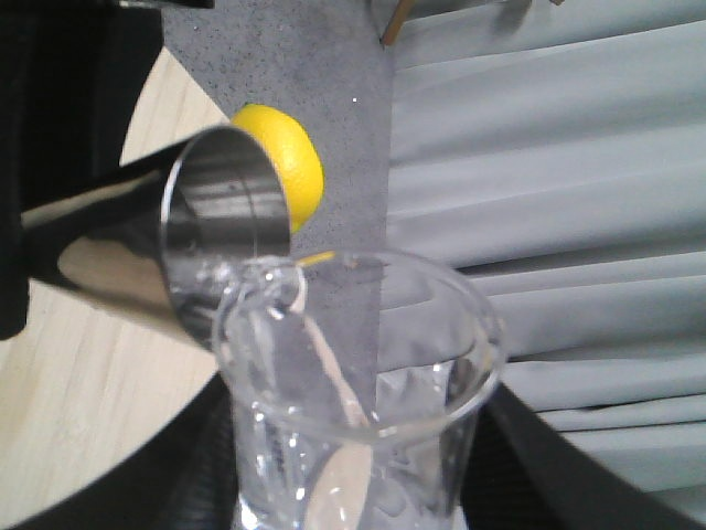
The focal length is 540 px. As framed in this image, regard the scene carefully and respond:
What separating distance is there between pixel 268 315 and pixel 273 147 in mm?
263

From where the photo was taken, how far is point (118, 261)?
4.30 inches

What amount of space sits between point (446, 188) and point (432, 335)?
2.221 ft

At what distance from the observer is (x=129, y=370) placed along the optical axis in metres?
0.275

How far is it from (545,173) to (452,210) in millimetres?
134

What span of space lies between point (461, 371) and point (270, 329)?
5.3cm

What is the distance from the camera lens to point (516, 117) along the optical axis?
76.0 centimetres

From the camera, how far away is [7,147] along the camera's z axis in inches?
3.96

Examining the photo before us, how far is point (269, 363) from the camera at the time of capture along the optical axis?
0.083 metres

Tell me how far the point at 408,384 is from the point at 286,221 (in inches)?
2.35

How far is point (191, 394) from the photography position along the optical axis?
0.315 meters

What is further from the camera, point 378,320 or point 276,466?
point 378,320

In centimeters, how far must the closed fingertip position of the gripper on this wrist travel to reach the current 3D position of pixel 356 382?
1.3

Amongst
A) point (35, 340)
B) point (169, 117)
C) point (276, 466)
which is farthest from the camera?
point (169, 117)

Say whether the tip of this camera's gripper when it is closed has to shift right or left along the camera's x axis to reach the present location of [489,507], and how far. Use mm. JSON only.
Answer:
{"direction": "right", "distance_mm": 22}

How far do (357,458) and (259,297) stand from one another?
2.5 cm

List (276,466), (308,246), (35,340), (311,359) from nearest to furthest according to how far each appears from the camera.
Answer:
(276,466), (311,359), (35,340), (308,246)

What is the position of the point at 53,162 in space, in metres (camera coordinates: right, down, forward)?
(-0.066, -0.019, 0.118)

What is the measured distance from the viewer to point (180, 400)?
30.5 cm

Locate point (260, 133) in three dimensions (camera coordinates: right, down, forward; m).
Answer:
(-0.059, -0.073, 0.330)

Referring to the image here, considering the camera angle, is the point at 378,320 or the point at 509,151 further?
the point at 509,151

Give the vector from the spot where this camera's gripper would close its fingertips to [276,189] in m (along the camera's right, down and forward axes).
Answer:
(-0.022, -0.048, 0.023)

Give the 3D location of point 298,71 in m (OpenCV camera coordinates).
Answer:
(-0.059, -0.183, 0.546)

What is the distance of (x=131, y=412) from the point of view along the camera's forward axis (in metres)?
0.273

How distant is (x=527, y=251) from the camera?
670mm

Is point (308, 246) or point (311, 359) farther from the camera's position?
point (308, 246)

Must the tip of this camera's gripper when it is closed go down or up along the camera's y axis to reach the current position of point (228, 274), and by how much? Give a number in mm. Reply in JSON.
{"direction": "up", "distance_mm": 28}
